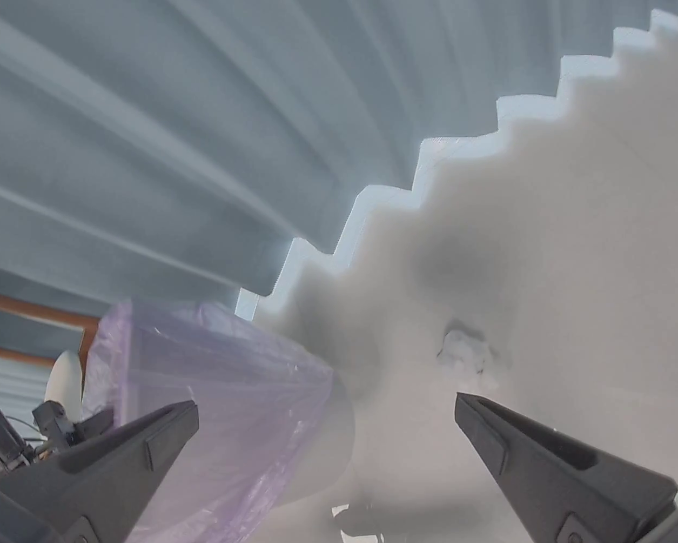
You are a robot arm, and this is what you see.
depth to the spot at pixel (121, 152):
0.349 m.
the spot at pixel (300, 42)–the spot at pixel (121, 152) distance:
0.319 m.
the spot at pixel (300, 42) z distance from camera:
0.310 m.
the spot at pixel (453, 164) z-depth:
0.576 m.
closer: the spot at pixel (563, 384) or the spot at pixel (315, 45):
The spot at pixel (315, 45).
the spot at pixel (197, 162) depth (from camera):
0.373 m.
